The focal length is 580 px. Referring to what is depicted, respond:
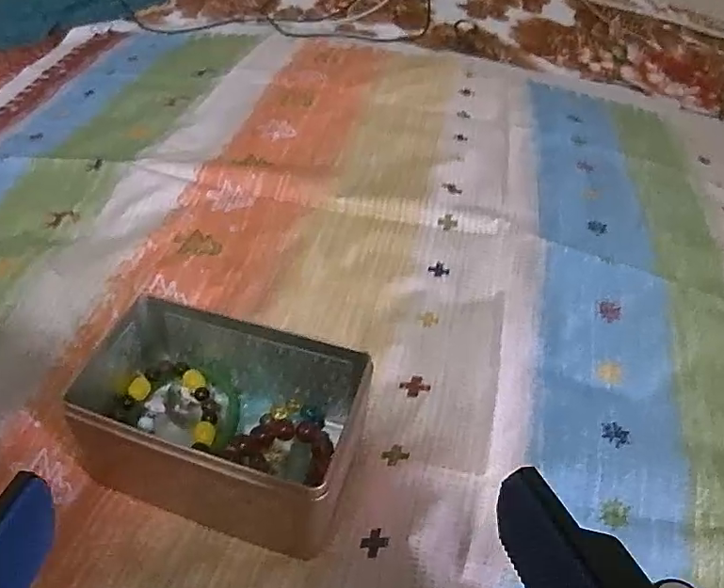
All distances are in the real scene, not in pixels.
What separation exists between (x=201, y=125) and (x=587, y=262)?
0.41 meters

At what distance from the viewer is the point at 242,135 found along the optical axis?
0.58 metres

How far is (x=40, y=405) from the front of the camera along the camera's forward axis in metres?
0.31

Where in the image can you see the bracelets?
(224, 420)

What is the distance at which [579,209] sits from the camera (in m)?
0.53

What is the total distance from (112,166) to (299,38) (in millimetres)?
399

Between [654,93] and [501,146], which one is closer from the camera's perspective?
[501,146]

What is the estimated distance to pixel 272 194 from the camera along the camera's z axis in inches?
19.88

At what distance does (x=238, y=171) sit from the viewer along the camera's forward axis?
0.53 metres

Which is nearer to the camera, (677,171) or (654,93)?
(677,171)

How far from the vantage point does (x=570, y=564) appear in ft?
0.27

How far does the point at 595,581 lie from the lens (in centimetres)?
7.5

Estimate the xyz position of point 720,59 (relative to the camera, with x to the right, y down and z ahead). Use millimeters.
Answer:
(653, -419, 830)

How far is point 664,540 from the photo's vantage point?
292 millimetres

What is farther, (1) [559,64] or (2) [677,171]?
(1) [559,64]

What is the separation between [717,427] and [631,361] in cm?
8.5

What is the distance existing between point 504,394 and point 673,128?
0.57 m

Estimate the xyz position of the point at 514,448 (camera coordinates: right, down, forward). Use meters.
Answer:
(0.093, 0.091, 0.331)
